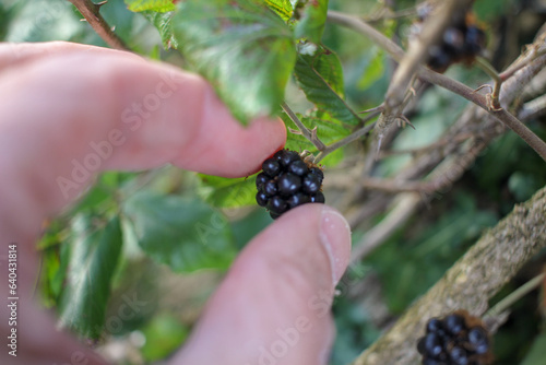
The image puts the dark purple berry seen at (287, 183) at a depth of 14 cm.
